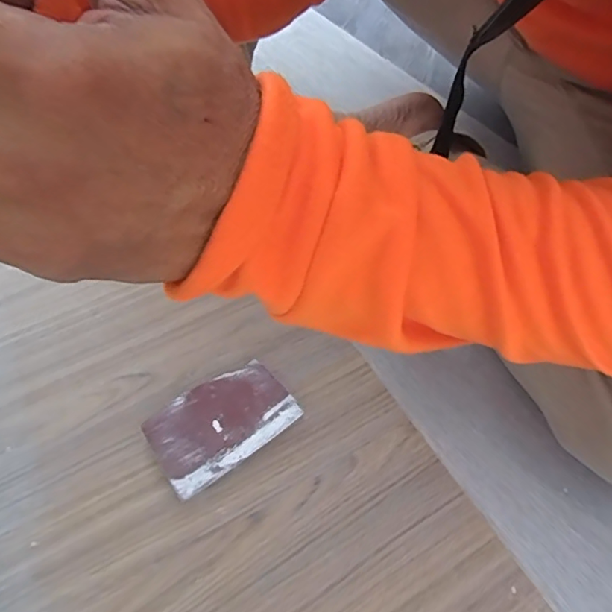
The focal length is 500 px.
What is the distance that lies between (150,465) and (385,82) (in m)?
0.569

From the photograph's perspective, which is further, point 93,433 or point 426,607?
point 93,433

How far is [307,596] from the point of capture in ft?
1.041

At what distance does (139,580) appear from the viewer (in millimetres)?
329

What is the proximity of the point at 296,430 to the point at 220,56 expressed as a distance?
283mm

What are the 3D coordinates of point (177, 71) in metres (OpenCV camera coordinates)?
(-0.036, -0.066, 0.140)

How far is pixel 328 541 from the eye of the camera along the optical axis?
335mm

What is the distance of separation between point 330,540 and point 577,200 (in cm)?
26.0

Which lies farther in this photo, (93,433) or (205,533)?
(93,433)

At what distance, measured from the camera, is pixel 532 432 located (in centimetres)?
35.9

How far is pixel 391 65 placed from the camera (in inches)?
27.76

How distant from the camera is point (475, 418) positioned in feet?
1.220

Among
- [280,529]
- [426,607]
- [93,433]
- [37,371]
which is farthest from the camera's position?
[37,371]

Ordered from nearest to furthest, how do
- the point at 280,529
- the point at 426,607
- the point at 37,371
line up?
the point at 426,607 → the point at 280,529 → the point at 37,371

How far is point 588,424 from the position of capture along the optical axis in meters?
0.283

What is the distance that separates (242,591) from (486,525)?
16.1cm

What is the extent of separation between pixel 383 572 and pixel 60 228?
0.285 meters

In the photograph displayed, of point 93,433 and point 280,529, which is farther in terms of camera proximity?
point 93,433

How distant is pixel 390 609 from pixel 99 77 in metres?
0.318

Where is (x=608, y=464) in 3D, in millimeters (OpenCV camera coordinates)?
(174, 91, 282)

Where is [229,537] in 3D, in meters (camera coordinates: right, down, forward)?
(-0.050, 0.152, 0.338)

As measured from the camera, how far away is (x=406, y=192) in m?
0.171

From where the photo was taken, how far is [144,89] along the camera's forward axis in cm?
13.5
